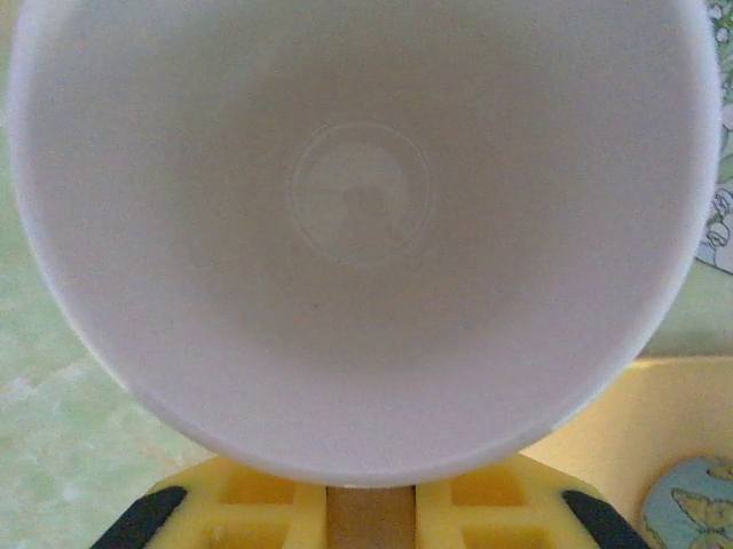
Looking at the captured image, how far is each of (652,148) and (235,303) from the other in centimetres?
7.0

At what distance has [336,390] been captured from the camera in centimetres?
7.0

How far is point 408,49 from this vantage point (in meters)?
0.099

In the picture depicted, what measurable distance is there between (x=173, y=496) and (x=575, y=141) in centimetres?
8.1

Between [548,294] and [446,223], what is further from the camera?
[446,223]

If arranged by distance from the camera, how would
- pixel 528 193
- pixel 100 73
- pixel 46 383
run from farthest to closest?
pixel 46 383 > pixel 528 193 > pixel 100 73

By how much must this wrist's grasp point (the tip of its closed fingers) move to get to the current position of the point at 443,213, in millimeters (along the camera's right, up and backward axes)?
(21, 47, -36)

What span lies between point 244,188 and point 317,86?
0.109 feet

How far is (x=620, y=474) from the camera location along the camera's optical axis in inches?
10.32

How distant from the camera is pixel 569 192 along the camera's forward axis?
7.5 cm

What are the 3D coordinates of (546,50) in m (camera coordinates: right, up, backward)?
(0.030, 0.037, -0.073)

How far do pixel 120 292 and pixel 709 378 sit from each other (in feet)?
1.049

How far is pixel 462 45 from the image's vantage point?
0.291 ft

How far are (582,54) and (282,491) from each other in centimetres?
8.1

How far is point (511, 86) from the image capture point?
0.086 m

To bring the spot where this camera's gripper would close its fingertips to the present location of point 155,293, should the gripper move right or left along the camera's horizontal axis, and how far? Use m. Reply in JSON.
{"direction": "left", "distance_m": 0.033}

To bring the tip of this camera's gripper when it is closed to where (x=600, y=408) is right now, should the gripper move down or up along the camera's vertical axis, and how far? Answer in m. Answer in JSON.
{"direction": "down", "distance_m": 0.048}

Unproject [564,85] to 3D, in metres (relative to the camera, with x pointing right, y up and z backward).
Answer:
(0.032, 0.031, -0.073)

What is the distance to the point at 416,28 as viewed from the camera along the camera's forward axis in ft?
0.298

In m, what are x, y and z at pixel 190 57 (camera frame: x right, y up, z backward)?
(-0.031, 0.038, -0.078)

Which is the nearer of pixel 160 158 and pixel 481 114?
pixel 160 158

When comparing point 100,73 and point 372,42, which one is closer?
point 100,73

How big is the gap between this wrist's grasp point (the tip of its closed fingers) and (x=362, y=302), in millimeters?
29

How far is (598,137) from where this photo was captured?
6.8 cm

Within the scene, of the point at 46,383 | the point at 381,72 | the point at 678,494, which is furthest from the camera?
the point at 678,494

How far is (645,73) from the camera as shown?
0.190ft

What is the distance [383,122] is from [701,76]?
0.333 ft
